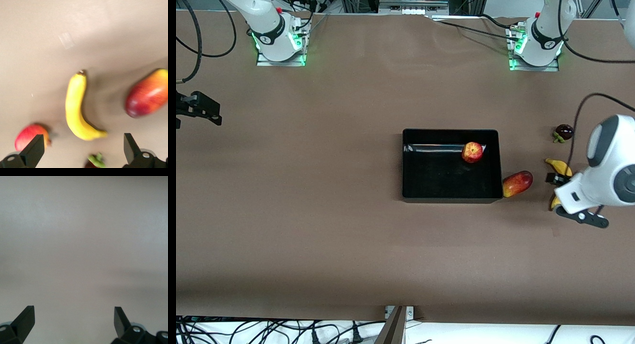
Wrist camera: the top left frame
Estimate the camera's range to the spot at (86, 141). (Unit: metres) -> approx. 0.388 m
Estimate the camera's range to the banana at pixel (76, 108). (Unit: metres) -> approx. 0.304 m
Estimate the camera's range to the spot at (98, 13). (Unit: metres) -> approx. 0.254 m
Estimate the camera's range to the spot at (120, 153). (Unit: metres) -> approx. 0.391 m
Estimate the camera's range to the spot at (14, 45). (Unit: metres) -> approx. 0.299 m
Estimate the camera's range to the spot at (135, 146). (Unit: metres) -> approx. 0.117 m
